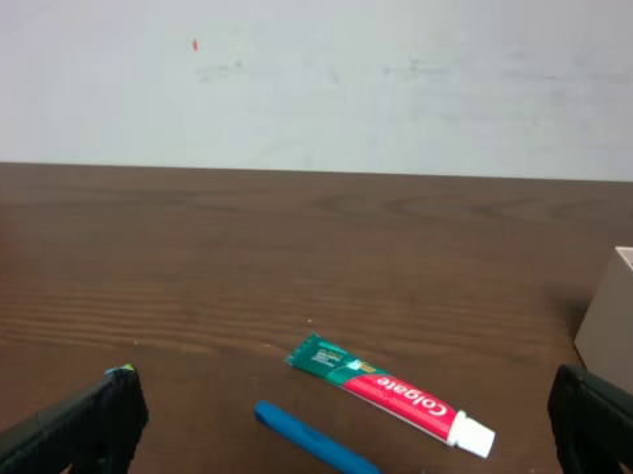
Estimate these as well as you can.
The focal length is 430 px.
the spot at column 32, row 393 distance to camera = 30 cm
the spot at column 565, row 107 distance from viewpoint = 54 cm
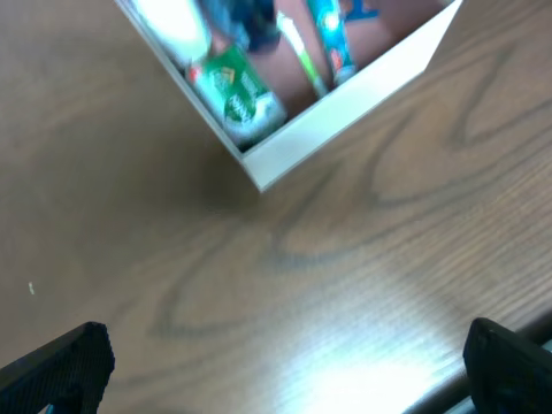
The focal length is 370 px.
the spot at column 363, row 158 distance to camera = 33 cm
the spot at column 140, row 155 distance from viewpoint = 35 cm
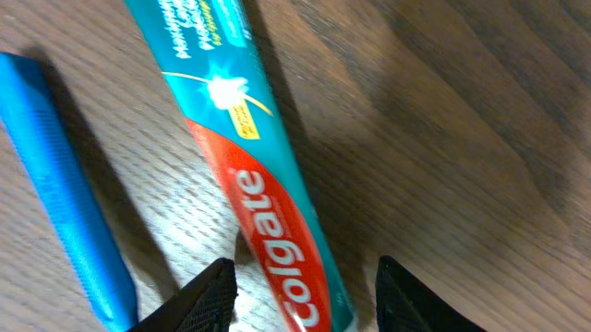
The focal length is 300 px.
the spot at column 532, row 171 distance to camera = 10 cm
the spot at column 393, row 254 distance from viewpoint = 10 cm
